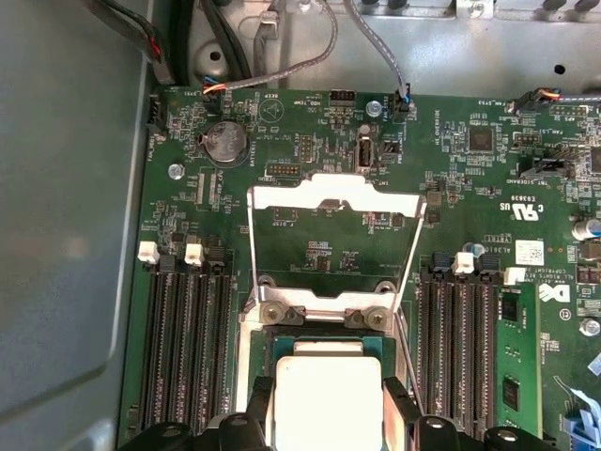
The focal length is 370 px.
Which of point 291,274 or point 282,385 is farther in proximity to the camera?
point 291,274

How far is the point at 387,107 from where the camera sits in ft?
0.596

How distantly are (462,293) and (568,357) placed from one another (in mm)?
57

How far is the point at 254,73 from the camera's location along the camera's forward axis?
0.202 m

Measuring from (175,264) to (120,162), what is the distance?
0.053 metres

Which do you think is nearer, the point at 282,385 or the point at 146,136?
the point at 282,385

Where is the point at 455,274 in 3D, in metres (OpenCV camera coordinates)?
(0.067, 0.019, 0.159)

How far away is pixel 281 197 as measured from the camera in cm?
12.8

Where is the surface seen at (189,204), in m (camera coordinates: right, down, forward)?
(-0.054, -0.012, 0.179)

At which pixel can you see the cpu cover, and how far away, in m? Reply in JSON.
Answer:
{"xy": [329, 196], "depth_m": 0.127}

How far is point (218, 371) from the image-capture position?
0.549 feet

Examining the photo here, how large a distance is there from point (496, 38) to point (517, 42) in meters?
0.012

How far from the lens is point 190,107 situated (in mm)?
185

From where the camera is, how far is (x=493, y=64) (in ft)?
0.648

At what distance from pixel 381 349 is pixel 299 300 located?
40 mm

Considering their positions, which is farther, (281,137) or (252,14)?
(252,14)

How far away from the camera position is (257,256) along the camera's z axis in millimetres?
175

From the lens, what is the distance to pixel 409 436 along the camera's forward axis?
10.6 centimetres
